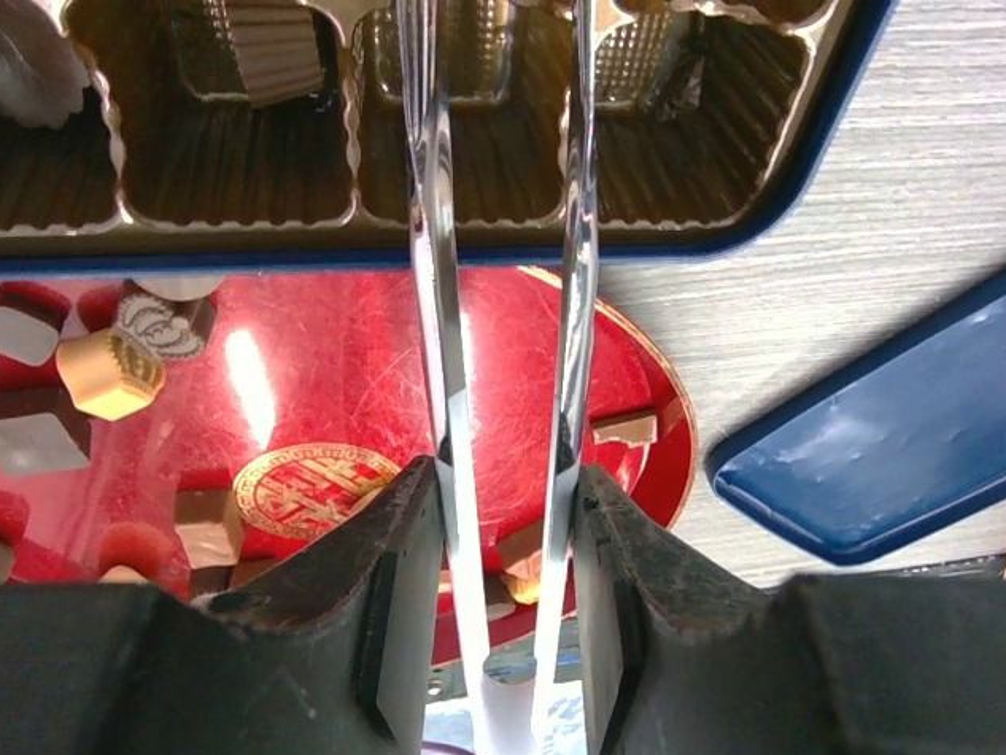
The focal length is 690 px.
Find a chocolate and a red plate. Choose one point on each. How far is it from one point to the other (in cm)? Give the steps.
Chocolate: pixel (26, 428), depth ≈ 20.5 cm
Red plate: pixel (302, 388), depth ≈ 23.9 cm
Difference across the image ≈ 7.4 cm
Depth difference = 23.9 - 20.5 = 3.4 cm
Distance = √(difference across the image² + depth difference²) = √(7.4² + 3.4²) = 8.1 cm
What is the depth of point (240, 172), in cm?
14.5
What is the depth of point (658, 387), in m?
0.257
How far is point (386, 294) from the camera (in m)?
0.214
